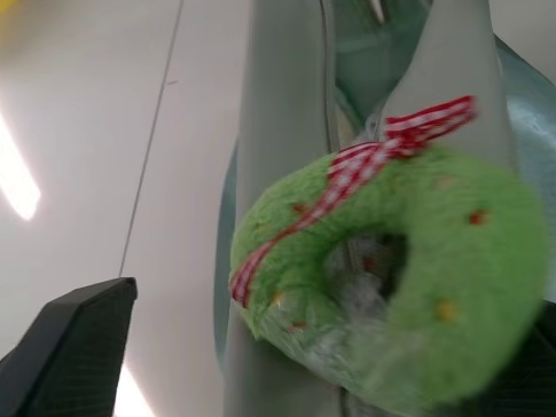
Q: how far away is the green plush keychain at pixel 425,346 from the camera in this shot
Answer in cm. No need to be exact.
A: around 7 centimeters
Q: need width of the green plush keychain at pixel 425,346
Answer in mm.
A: around 50 millimeters
